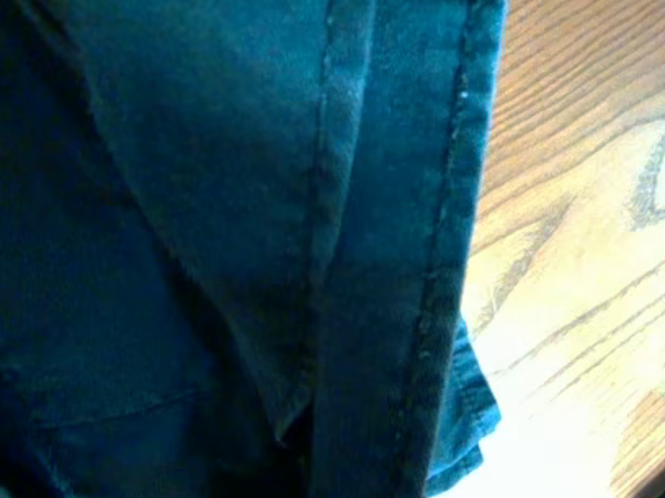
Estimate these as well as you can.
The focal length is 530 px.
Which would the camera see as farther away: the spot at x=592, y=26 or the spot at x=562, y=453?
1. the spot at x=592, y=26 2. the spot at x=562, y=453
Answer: 2
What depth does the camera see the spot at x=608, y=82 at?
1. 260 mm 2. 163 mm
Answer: 1
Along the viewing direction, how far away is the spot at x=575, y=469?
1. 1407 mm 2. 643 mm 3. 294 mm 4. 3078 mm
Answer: 3
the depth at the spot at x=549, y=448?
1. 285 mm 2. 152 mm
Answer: 1
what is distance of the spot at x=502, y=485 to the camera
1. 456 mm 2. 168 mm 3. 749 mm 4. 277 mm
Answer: 4
